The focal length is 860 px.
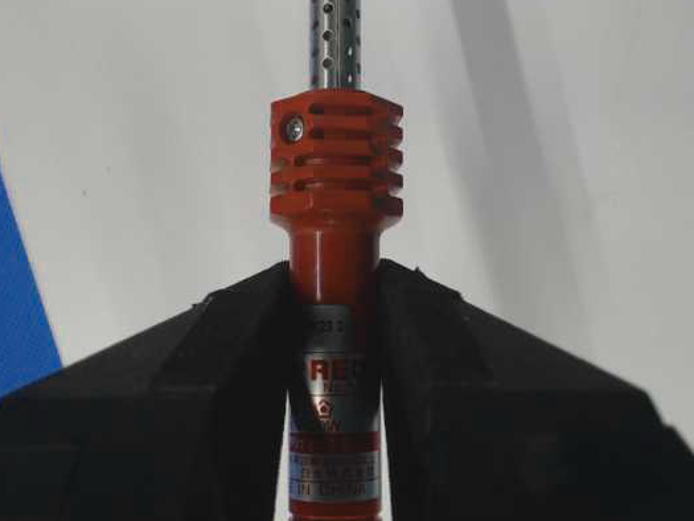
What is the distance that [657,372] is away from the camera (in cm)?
22.9

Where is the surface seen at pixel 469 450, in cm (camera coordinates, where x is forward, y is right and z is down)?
(7.7, 1.1, 1.7)

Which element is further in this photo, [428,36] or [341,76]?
[428,36]

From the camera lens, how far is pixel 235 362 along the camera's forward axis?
3.74 inches

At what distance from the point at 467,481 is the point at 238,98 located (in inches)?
6.27

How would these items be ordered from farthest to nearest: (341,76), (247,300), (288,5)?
(288,5)
(341,76)
(247,300)

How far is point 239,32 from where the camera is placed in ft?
0.704

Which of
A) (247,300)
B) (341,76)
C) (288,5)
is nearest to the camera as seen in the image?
(247,300)

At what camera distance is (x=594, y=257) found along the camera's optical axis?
22.3 centimetres

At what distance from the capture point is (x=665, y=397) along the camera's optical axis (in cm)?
23.0

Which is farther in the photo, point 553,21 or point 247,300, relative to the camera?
point 553,21

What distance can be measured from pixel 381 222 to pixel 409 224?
0.074m

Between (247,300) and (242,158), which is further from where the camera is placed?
(242,158)

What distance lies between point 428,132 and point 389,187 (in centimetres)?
7.1

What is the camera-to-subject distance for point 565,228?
22.2cm

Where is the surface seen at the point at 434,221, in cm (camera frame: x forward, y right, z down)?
(22.2, 2.3, -1.0)

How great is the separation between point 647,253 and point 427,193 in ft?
0.194

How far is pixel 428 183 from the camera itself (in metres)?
0.221

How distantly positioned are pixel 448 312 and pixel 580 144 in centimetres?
11.9

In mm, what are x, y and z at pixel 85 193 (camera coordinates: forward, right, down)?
(222, -68, -17)

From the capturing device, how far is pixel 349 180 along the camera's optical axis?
14.6 centimetres

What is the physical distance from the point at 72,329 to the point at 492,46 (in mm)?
132

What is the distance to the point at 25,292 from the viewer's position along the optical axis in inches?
9.20
